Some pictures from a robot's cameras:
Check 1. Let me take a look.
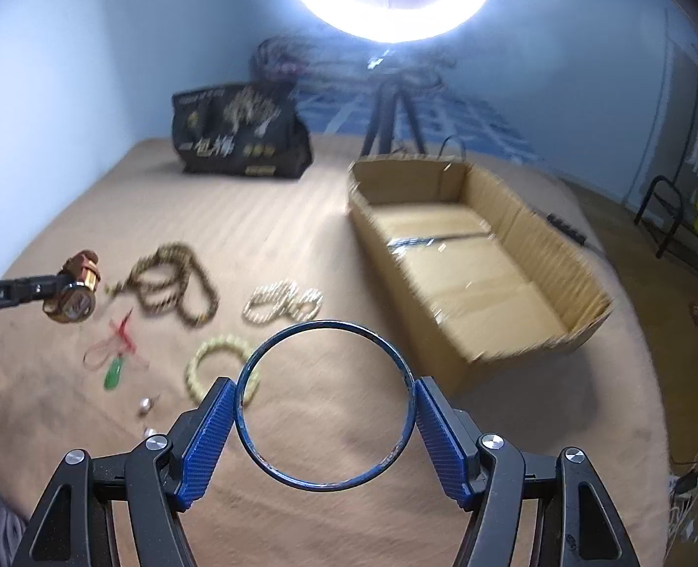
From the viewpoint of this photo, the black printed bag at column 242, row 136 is 39.6 centimeters away.
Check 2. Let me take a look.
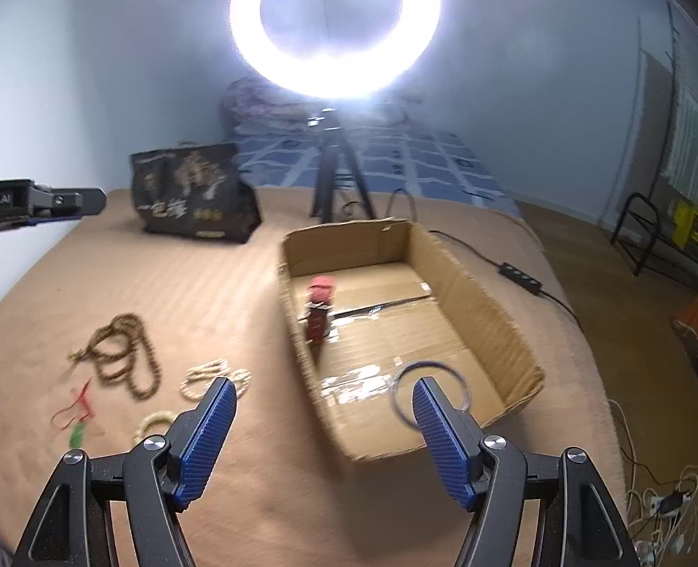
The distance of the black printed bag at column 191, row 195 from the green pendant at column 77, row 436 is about 36.6 centimeters.
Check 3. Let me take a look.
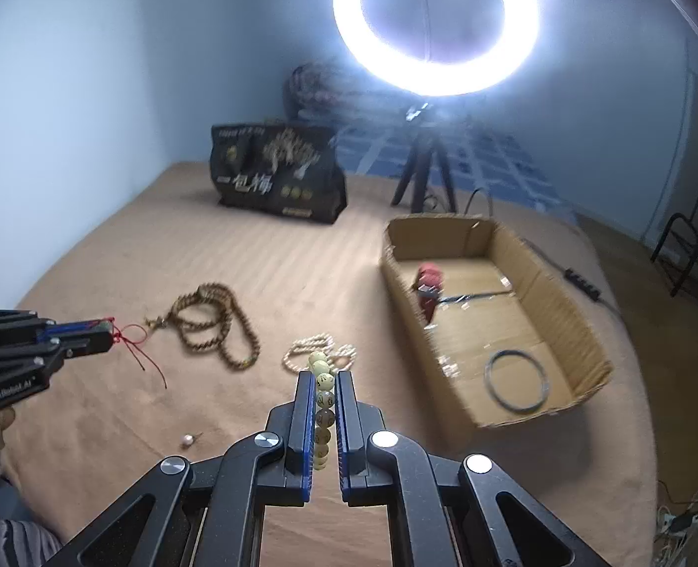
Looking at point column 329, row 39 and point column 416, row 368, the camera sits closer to point column 416, row 368.
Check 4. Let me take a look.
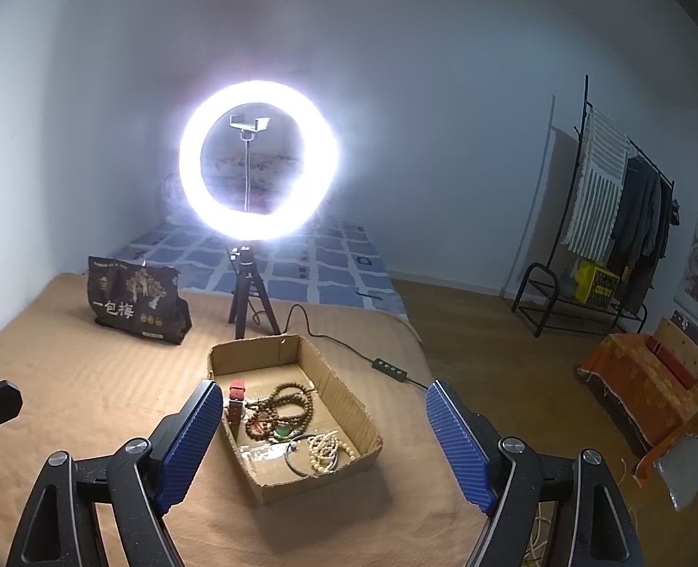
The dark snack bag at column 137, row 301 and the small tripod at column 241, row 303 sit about 21.5 centimeters from each other.
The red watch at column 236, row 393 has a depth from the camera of 36.3 centimeters.
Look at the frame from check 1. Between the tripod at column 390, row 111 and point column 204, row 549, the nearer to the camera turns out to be point column 204, row 549.
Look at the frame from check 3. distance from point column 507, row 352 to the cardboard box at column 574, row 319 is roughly 8.3 centimeters
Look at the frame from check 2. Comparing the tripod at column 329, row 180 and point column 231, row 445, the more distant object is the tripod at column 329, row 180.
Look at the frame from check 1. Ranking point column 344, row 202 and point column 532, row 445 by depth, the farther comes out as point column 344, row 202.
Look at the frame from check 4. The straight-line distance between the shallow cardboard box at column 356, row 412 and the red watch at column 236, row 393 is 16.4 centimeters.
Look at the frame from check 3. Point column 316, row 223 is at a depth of 46.0 centimeters.
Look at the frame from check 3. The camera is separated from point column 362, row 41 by 31.4 centimeters.
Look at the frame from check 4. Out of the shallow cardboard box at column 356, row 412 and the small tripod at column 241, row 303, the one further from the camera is the small tripod.
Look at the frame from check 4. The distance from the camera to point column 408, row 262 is 193.3 centimeters.
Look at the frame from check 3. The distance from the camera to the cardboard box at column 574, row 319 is 25.0 centimeters.
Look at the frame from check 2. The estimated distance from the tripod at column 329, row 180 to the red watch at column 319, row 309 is 20.4 centimeters.
